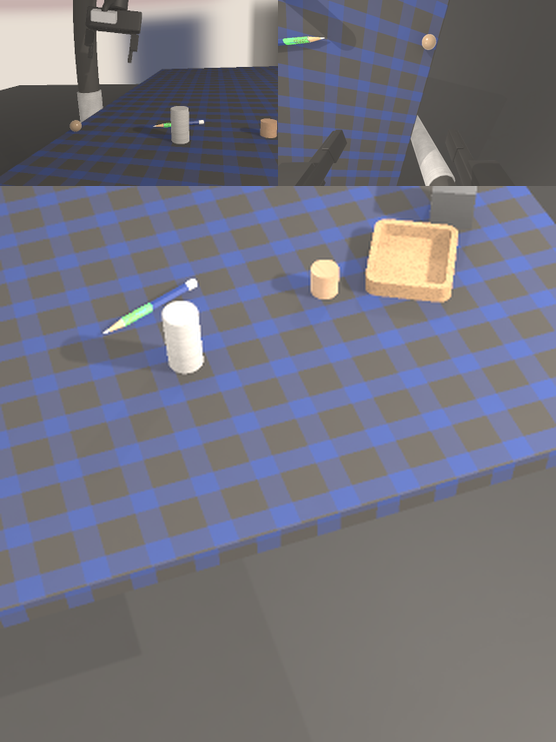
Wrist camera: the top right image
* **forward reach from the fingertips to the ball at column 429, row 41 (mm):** 151
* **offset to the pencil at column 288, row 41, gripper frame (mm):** left by 175, up by 72, forward by 129
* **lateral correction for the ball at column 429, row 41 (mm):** right by 49
